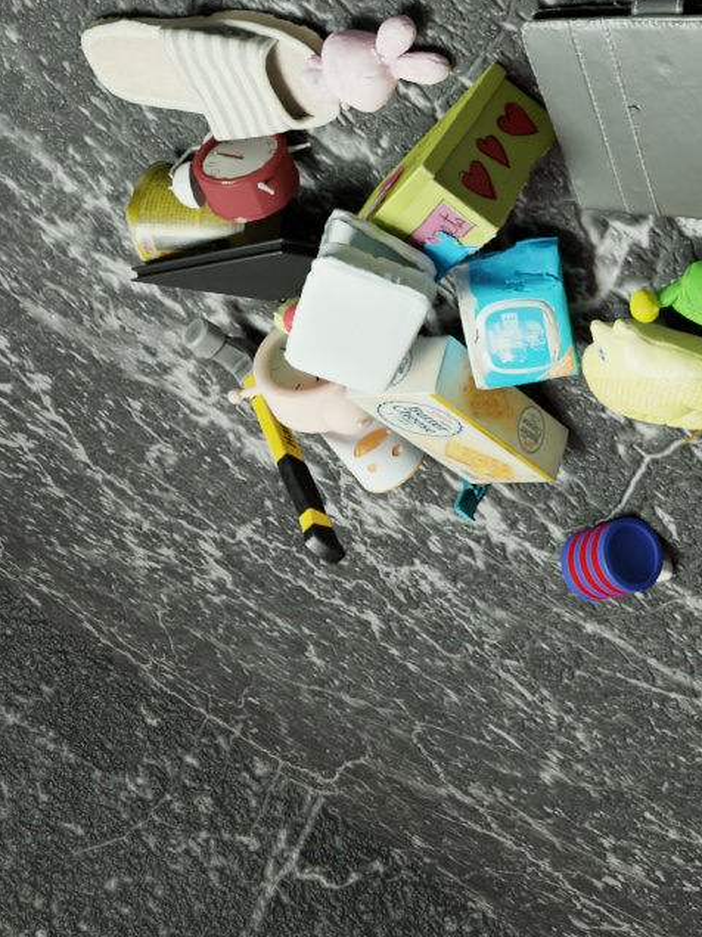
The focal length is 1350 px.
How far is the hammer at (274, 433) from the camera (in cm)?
135.4
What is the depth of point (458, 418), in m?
1.213
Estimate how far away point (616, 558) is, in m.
1.340
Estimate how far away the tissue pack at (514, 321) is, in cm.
111.2
